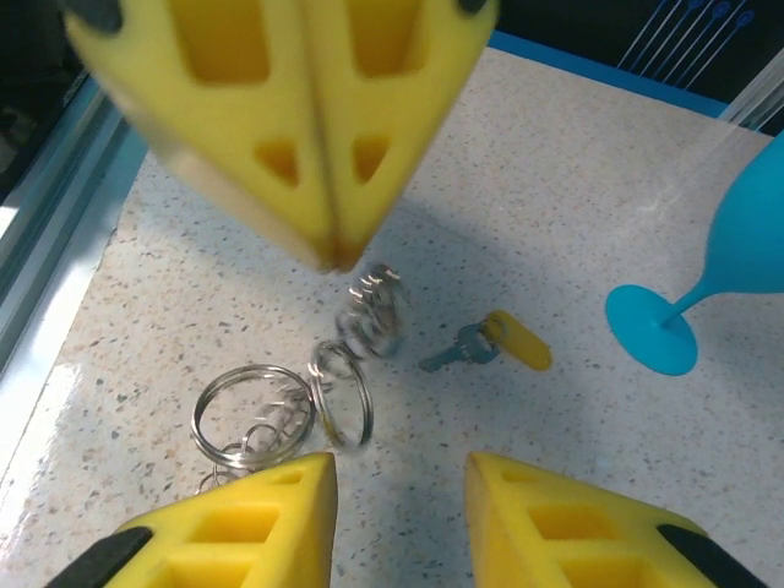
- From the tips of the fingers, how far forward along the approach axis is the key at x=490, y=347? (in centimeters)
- 17.9 cm
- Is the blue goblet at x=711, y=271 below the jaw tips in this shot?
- no
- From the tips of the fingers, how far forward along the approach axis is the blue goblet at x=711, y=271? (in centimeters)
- 19.6 cm
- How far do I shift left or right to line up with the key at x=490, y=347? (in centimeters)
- right: 5.6 cm
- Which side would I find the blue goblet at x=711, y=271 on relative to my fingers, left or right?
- right
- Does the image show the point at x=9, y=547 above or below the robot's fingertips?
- below
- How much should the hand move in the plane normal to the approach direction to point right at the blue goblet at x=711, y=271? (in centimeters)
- right: 18.8 cm; down: 3.9 cm
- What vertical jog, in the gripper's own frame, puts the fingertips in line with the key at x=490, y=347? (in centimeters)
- down: 8.2 cm
